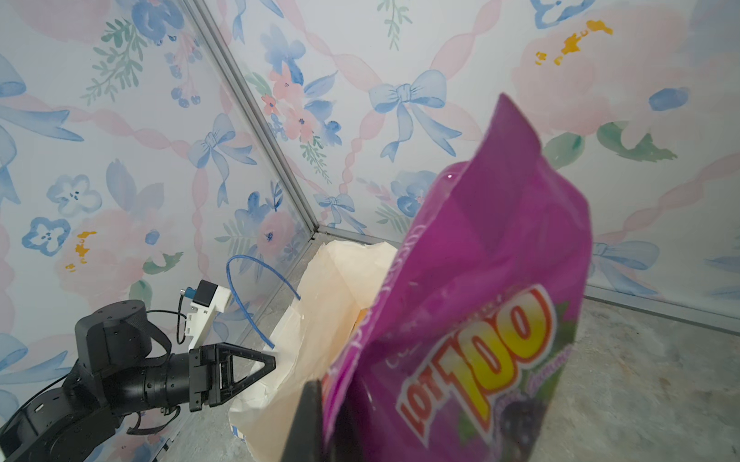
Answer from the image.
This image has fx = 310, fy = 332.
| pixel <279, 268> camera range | 92.3 cm. |
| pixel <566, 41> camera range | 40.9 cm. |
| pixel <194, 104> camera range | 62.5 cm. |
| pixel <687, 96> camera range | 40.2 cm. |
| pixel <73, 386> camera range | 31.4 cm. |
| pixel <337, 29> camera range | 51.8 cm. |
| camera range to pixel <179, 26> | 57.6 cm. |
